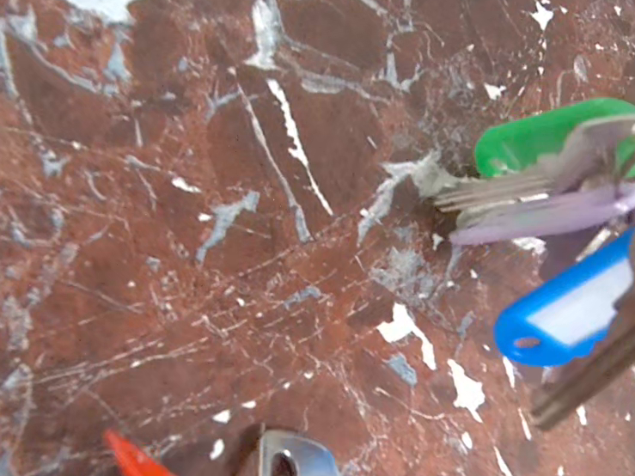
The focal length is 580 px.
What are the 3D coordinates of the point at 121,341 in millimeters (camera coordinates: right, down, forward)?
(-38, 19, 109)

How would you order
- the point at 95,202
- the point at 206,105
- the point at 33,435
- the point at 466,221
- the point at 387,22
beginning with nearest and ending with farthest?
the point at 33,435 → the point at 95,202 → the point at 206,105 → the point at 466,221 → the point at 387,22

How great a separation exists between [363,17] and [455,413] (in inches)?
4.23

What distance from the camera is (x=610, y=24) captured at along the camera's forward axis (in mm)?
247

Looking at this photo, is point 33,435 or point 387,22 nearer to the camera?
point 33,435

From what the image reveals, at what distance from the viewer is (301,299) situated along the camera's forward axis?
0.432 ft

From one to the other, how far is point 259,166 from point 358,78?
0.145 ft

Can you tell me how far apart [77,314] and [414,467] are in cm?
8.0

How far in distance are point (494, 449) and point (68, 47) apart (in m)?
0.132

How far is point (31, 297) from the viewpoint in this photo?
0.341ft

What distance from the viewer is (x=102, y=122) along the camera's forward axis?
0.407 ft

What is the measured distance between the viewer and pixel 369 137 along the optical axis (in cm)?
16.0

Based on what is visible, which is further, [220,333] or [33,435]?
[220,333]

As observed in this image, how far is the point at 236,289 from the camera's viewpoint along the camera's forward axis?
0.409 feet

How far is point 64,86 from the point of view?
0.123 metres

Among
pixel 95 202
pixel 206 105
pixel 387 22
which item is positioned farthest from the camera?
pixel 387 22

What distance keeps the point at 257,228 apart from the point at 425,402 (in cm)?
5.6

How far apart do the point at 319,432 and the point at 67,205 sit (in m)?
0.068

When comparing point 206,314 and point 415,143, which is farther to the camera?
point 415,143

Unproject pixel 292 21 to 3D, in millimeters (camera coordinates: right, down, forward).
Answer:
(-7, -53, 162)

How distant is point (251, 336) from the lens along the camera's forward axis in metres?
0.122

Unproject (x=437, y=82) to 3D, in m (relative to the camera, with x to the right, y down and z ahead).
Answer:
(0.036, -0.043, 0.182)

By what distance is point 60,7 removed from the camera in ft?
0.424
